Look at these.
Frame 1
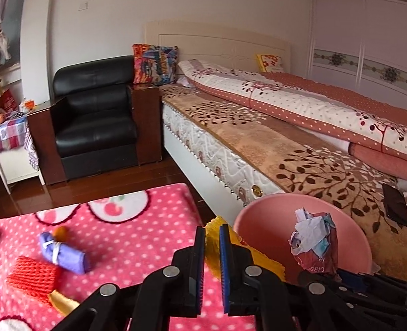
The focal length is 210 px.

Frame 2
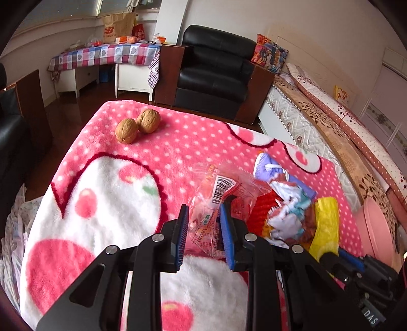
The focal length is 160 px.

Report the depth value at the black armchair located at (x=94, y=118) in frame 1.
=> The depth of the black armchair located at (x=94, y=118) in frame 1 is 128.5 centimetres.
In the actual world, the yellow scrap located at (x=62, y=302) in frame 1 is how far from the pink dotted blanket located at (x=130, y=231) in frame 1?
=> The direct distance between the yellow scrap located at (x=62, y=302) in frame 1 and the pink dotted blanket located at (x=130, y=231) in frame 1 works out to 16.0 centimetres.
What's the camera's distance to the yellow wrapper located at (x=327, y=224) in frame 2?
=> From where the picture was taken, the yellow wrapper located at (x=327, y=224) in frame 2 is about 10.1 centimetres away.
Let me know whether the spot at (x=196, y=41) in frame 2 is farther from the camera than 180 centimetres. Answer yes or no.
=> No
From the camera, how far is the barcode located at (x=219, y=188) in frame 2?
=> Looking through the camera, the barcode located at (x=219, y=188) in frame 2 is about 12.1 centimetres away.
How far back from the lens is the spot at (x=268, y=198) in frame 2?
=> The range from the camera to the spot at (x=268, y=198) in frame 2 is 12.6 centimetres.
